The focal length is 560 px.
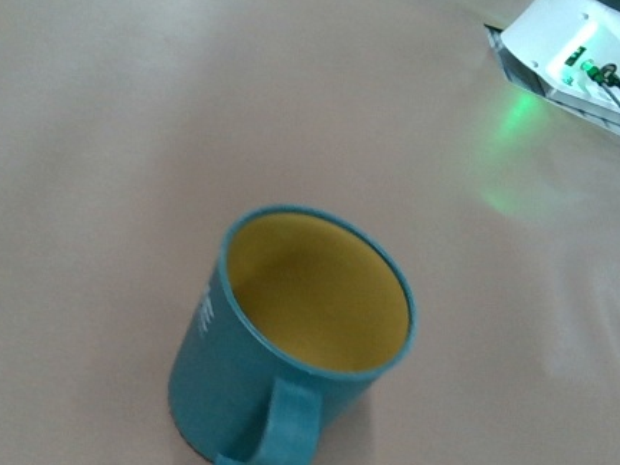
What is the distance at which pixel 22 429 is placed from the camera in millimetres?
214

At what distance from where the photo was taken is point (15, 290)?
257 mm

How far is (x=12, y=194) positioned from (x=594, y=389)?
0.395m

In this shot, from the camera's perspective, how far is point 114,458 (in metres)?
0.222

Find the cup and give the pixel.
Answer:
[286,342]

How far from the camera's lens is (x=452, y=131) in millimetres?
594

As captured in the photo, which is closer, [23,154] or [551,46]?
[23,154]

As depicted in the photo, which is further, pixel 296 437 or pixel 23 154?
pixel 23 154

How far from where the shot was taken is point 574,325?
438mm

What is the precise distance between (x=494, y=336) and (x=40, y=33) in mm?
398

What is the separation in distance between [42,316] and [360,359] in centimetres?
15.1

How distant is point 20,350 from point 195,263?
0.110m

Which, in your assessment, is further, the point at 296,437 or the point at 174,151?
the point at 174,151

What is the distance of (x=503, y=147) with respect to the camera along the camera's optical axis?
0.618 meters

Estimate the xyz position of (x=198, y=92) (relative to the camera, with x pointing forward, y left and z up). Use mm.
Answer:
(448, 90, 112)

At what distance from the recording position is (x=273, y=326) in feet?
0.887

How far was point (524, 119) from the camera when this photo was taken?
702 millimetres

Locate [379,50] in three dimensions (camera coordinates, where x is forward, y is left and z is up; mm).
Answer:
(668, -79, 209)
